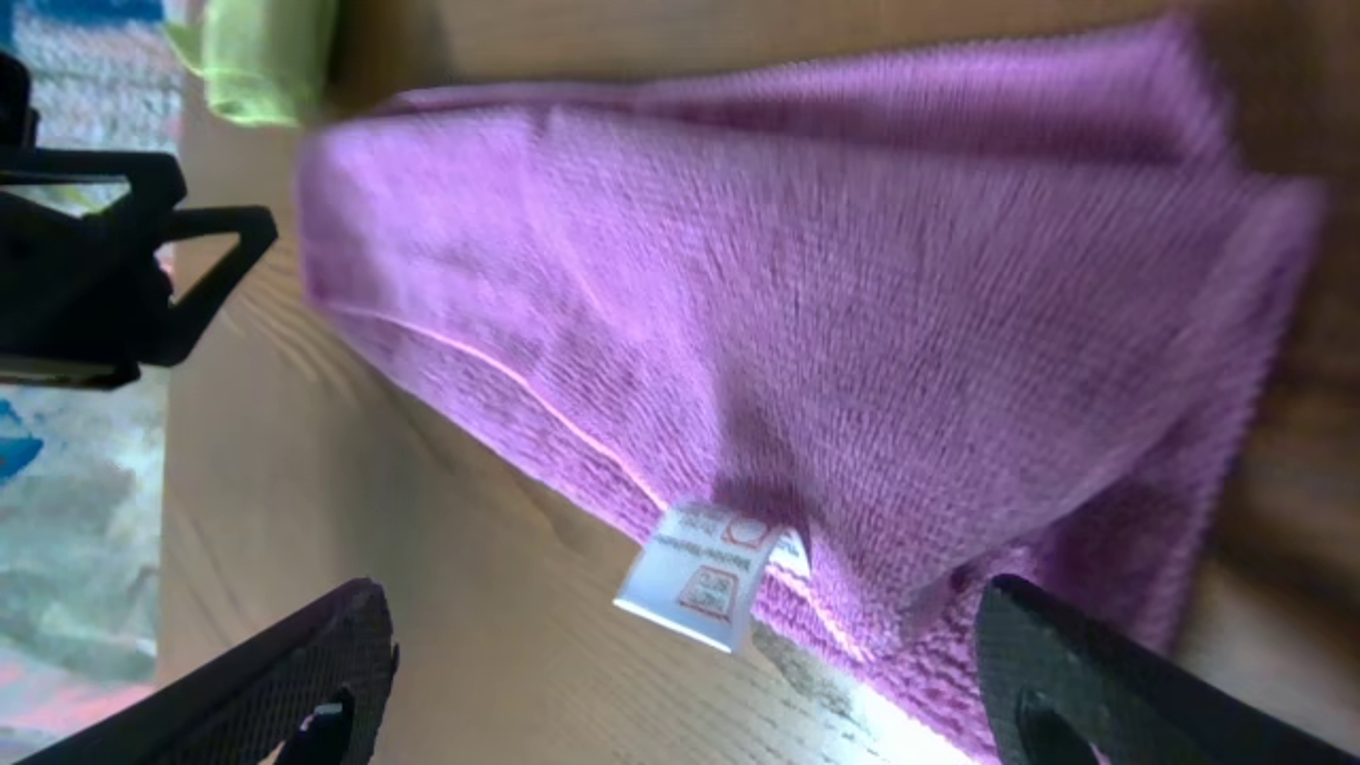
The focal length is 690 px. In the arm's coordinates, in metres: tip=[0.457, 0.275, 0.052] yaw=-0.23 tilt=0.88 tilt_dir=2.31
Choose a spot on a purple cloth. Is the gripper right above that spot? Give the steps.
Purple cloth: at (865, 296)
Going straight down, the gripper lands at: (702, 622)
Gap right in the picture ≈ 0.008 m
Gap up in the picture ≈ 0.049 m
Picture right, in the arm's axes = (cos(yaw), sin(yaw)) = (cos(-0.23), sin(-0.23)) = (0.974, -0.228)
Picture up, in the arm's axes = (-sin(yaw), cos(yaw)) = (0.228, 0.974)
Move = gap right × picture right + gap up × picture up = 0.008 × (0.974, -0.228) + 0.049 × (0.228, 0.974) = (0.019, 0.046) m
New position = tip + move = (0.457, 0.275) + (0.019, 0.046) = (0.476, 0.321) m
Distance to move = √(0.019² + 0.046²) = 0.050 m
Lined up (within 0.02 m)? 0.050 ≥ 0.02, so no
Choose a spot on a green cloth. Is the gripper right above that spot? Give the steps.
Green cloth: at (258, 45)
Going straight down, the gripper lands at: (702, 622)
Gap right in the picture ≈ -0.322 m
Gap up in the picture ≈ 0.209 m
Picture right, in the arm's axes = (cos(yaw), sin(yaw)) = (cos(-0.23), sin(-0.23)) = (0.974, -0.228)
Picture up, in the arm's axes = (-sin(yaw), cos(yaw)) = (0.228, 0.974)
Move = gap right × picture right + gap up × picture up = -0.322 × (0.974, -0.228) + 0.209 × (0.228, 0.974) = (-0.266, 0.277) m
New position = tip + move = (0.457, 0.275) + (-0.266, 0.277) = (0.191, 0.552) m
Distance to move = √((-0.266)² + 0.277²) = 0.384 m
Lined up (within 0.02 m)? 0.384 ≥ 0.02, so no
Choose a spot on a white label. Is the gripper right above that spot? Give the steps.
White label: at (691, 583)
Going straight down, the gripper lands at: (702, 622)
Gap right in the picture ≈ -0.005 m
Gap up in the picture ≈ 0.004 m
Picture right, in the arm's axes = (cos(yaw), sin(yaw)) = (cos(-0.23), sin(-0.23)) = (0.974, -0.228)
Picture up, in the arm's axes = (-sin(yaw), cos(yaw)) = (0.228, 0.974)
Move = gap right × picture right + gap up × picture up = -0.005 × (0.974, -0.228) + 0.004 × (0.228, 0.974) = (-0.004, 0.005) m
New position = tip + move = (0.457, 0.275) + (-0.004, 0.005) = (0.453, 0.280) m
Distance to move = √((-0.004)² + 0.005²) = 0.006 m
Lined up (within 0.02 m)? 0.006 < 0.02, so yes
